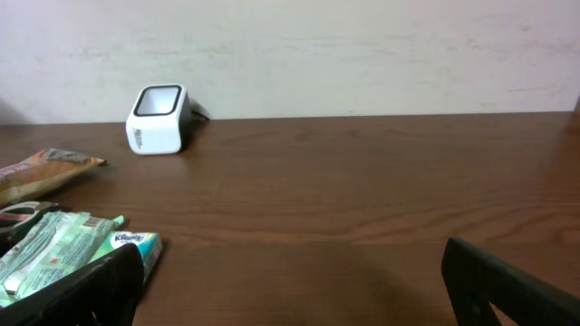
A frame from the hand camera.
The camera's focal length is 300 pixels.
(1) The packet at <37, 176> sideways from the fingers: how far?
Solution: 32.5 cm to the left
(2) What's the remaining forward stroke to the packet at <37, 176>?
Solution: 26.0 cm
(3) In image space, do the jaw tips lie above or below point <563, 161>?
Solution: below
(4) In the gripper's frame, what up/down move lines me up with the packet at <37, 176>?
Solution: 10.2 cm down
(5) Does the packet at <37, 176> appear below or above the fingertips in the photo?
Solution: above
